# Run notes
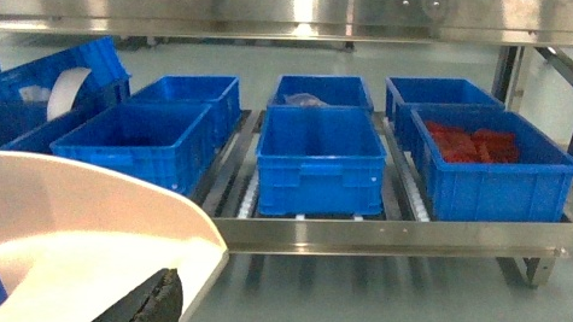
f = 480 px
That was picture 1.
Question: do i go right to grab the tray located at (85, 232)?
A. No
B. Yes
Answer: A

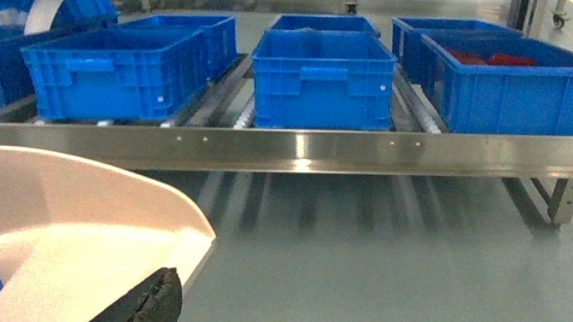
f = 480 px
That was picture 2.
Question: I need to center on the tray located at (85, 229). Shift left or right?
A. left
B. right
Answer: A

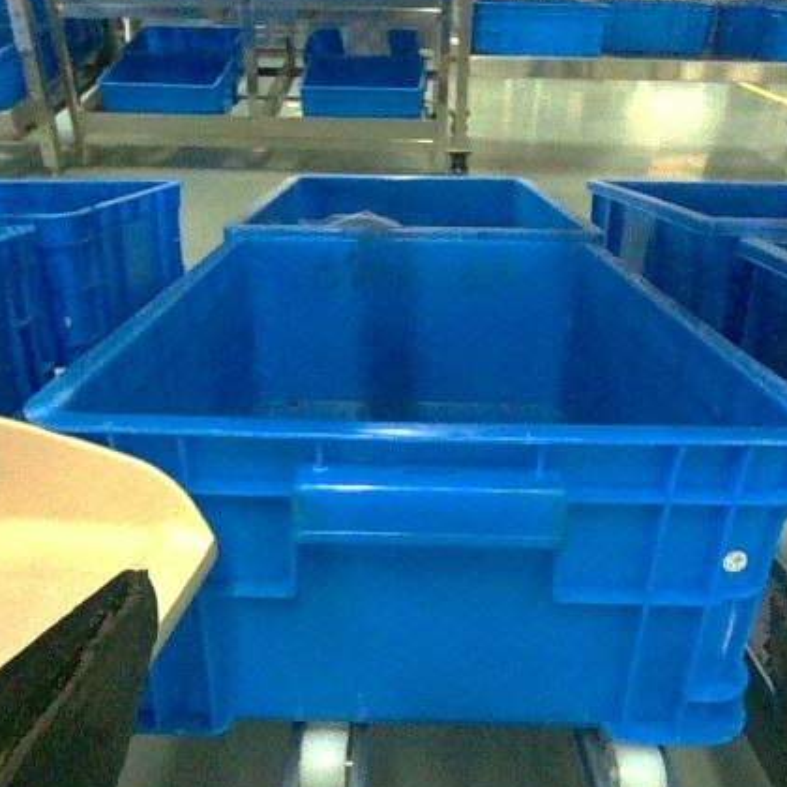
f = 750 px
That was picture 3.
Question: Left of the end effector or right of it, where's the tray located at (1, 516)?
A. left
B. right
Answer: A

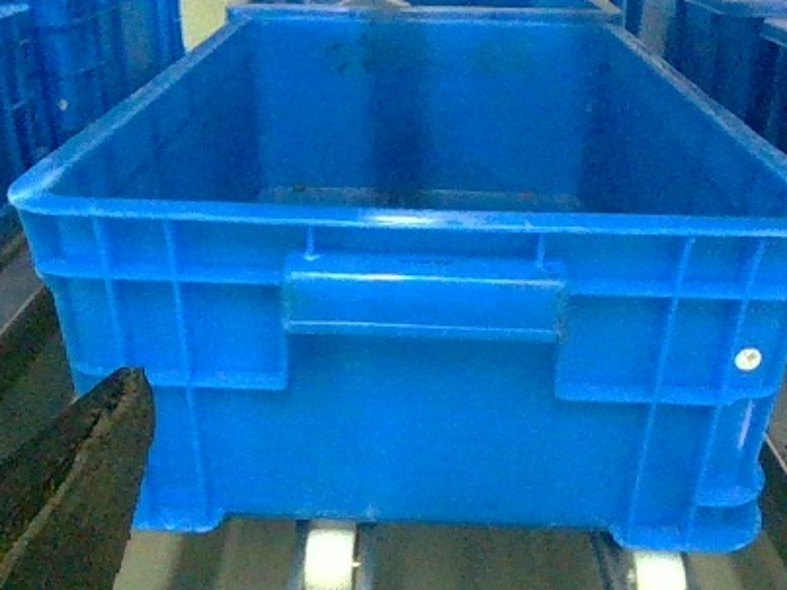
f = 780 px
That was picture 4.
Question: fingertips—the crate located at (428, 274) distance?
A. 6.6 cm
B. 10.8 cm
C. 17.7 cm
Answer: C

